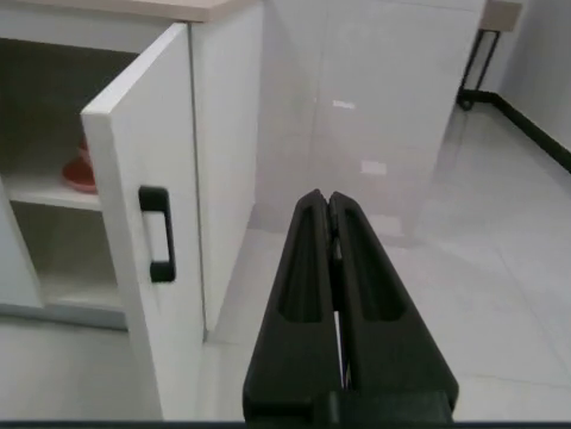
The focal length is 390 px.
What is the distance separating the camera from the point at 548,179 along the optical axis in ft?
5.352

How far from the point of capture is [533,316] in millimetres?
1062

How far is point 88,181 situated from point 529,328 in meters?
1.158

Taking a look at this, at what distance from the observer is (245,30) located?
83.3cm

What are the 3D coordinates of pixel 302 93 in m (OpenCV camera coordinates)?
(0.053, -0.357, 1.145)

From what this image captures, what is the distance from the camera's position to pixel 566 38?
73.16 inches

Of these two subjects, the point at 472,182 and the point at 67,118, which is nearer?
the point at 67,118

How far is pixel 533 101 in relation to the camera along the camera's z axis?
2.118m

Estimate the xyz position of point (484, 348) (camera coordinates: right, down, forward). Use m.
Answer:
(0.518, 0.349, 0.975)

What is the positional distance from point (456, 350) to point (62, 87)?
126.3 cm

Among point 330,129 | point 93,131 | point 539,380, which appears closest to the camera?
point 93,131

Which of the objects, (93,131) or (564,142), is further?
(564,142)

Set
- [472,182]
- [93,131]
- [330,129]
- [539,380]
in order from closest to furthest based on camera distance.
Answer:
[93,131], [539,380], [330,129], [472,182]

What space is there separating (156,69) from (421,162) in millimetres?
1010

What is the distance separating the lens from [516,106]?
7.451 ft

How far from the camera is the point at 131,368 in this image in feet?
2.934

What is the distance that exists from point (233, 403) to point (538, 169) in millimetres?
1640

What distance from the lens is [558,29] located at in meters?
1.919

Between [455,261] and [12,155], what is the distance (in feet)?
4.085

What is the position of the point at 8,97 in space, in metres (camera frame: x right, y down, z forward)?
(-0.757, -0.322, 1.081)

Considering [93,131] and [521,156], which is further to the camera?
[521,156]

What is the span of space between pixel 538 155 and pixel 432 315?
4.052 feet

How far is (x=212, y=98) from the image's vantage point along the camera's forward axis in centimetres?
61.8
